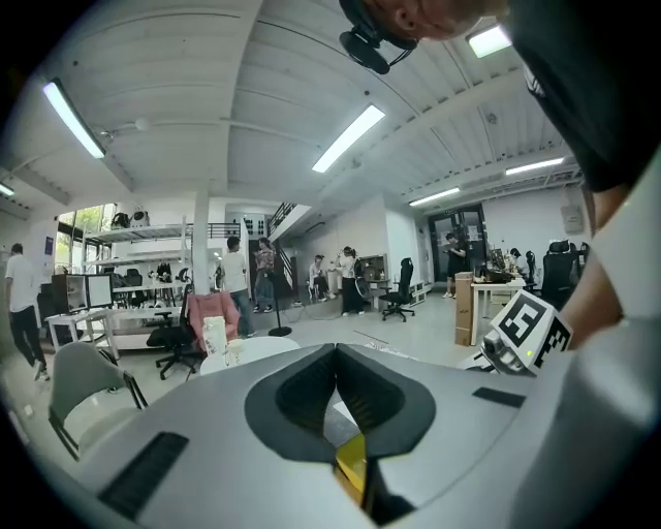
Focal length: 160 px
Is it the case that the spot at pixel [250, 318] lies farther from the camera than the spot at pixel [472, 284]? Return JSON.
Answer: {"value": true}
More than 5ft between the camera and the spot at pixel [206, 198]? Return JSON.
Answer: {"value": true}
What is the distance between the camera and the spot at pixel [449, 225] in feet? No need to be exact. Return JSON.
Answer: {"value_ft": 14}
